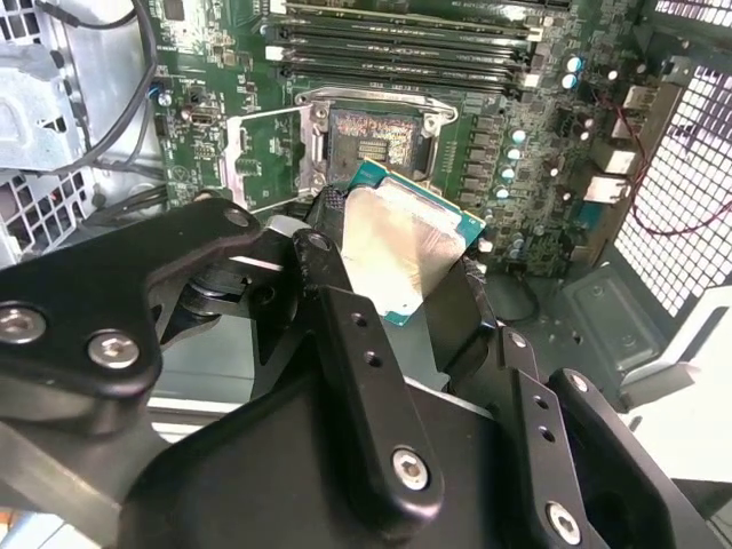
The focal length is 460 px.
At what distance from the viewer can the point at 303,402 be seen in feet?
0.240

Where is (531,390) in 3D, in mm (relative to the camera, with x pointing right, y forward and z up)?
(35, 93, -24)

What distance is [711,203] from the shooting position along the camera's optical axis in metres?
0.218

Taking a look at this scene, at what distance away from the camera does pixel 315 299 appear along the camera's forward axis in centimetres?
9.2

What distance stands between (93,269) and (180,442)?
1.22 inches

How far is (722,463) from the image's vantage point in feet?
0.829

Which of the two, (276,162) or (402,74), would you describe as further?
(276,162)

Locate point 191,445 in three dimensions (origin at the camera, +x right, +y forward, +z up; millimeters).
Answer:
(-23, 60, -23)

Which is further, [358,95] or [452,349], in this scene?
[358,95]

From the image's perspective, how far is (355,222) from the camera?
14.1 centimetres

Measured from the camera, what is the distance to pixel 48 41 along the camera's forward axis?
10.87 inches

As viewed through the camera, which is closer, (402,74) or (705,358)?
(705,358)

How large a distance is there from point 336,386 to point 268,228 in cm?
5.9

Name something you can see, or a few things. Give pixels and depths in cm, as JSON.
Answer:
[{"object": "silver cpu cover", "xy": [265, 160], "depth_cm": 30.8}]

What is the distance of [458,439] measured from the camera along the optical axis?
7.9 cm

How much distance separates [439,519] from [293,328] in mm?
48

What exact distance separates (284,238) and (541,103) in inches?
9.08

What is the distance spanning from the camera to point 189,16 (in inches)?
10.19
